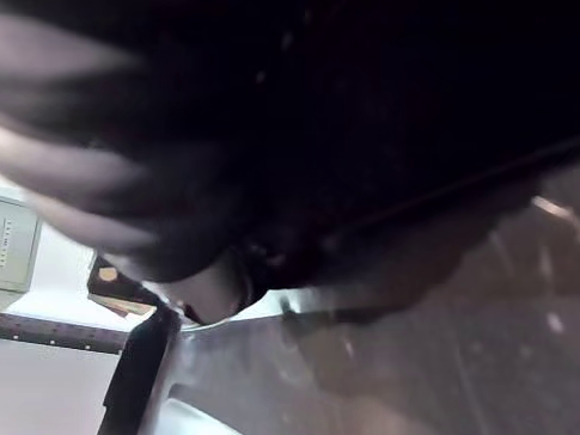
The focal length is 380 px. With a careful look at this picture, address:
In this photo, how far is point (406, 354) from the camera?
7.3 centimetres

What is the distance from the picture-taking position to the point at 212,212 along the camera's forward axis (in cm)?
8.8

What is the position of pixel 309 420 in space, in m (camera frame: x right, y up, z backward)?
(0.005, -0.053, -0.096)

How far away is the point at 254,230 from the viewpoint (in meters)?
0.091

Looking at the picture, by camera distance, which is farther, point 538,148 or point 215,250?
point 215,250

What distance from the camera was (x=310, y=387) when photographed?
9.3 cm

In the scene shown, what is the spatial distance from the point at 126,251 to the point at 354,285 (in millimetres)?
54

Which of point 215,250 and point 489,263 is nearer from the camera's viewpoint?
point 489,263

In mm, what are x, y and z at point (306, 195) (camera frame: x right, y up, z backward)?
(4, 5, -88)

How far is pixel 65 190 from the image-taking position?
0.073 meters

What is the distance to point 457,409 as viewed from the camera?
6.1 cm

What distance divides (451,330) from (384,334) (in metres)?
0.016

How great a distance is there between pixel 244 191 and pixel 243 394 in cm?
8.0

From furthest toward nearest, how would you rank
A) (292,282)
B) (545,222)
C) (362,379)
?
(292,282) → (362,379) → (545,222)

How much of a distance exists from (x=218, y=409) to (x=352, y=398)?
0.091m

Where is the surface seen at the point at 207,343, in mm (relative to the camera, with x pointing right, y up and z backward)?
(-40, -60, -177)

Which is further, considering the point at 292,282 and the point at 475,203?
the point at 292,282

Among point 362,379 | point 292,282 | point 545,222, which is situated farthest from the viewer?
point 292,282

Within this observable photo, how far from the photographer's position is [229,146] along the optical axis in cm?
8.1

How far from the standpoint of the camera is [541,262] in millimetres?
58

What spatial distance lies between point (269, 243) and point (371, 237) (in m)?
0.025

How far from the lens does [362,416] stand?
0.260 feet

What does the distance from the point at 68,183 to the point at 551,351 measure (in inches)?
3.35
